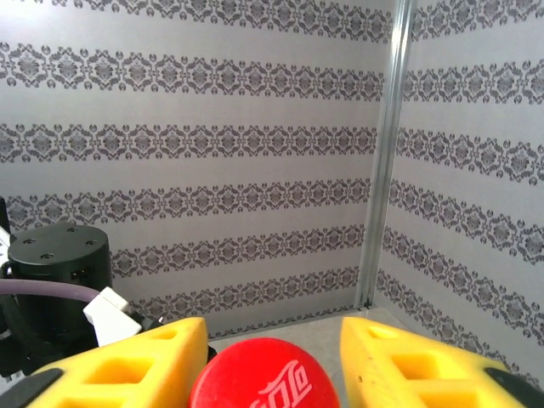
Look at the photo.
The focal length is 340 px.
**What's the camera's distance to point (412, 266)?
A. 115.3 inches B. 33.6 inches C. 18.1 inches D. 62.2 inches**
B

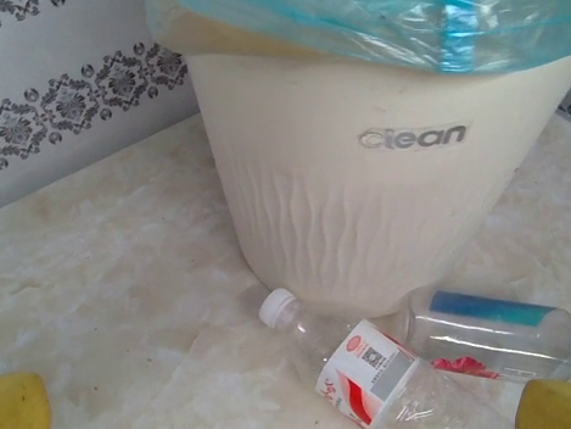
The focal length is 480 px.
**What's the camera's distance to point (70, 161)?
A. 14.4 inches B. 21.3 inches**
B

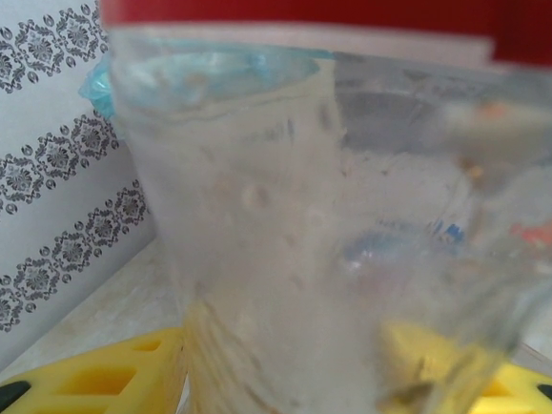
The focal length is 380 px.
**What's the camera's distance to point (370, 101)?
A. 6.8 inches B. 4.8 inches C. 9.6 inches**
C

